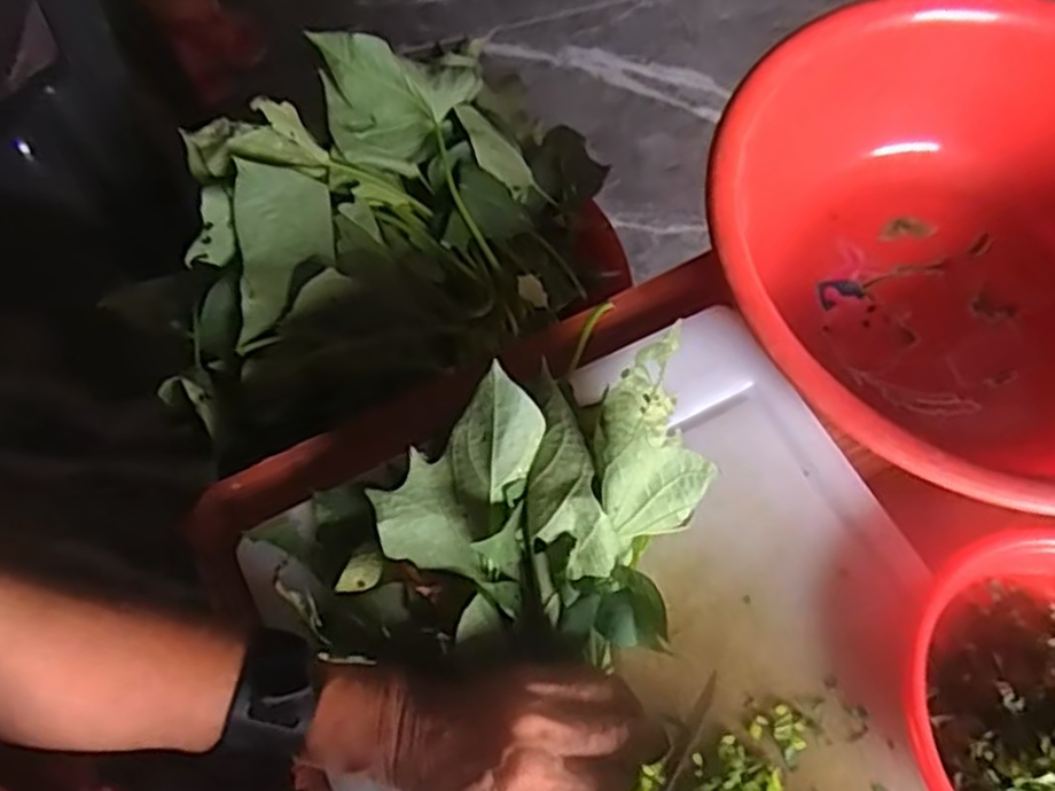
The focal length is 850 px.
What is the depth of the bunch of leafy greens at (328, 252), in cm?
58.7
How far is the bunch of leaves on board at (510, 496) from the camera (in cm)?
42.7
